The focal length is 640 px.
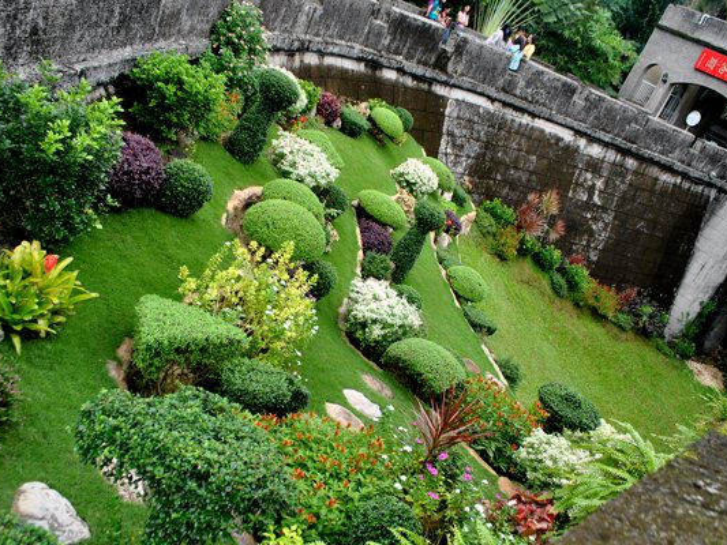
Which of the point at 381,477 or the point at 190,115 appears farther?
the point at 190,115

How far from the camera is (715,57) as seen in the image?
20.5 meters

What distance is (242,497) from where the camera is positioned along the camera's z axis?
3.75 meters

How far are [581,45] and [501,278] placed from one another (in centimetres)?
1149

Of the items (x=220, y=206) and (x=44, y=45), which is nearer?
(x=44, y=45)

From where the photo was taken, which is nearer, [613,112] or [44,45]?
[44,45]

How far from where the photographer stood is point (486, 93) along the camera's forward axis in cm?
1826

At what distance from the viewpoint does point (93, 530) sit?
4189 mm

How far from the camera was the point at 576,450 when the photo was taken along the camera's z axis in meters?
8.49

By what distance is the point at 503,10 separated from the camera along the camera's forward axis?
2201cm

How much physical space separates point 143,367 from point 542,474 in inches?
210

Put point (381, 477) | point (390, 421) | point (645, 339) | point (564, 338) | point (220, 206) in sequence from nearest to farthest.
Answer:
1. point (381, 477)
2. point (390, 421)
3. point (220, 206)
4. point (564, 338)
5. point (645, 339)

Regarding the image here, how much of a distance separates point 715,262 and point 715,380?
3.90 metres

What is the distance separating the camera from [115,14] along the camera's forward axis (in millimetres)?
7503

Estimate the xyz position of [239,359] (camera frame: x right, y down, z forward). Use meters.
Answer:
(-1.21, 0.84, 6.18)

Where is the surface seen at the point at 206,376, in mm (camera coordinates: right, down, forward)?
(-1471, 978, 5968)

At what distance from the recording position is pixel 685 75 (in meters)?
21.6

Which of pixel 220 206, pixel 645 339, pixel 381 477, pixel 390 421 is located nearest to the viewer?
pixel 381 477

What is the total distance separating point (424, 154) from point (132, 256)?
12137 mm

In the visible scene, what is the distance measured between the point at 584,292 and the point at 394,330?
11.9 m

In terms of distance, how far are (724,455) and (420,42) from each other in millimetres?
16283

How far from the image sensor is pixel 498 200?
1936 centimetres

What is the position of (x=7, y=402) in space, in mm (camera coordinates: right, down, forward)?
(-2552, 934, 4574)
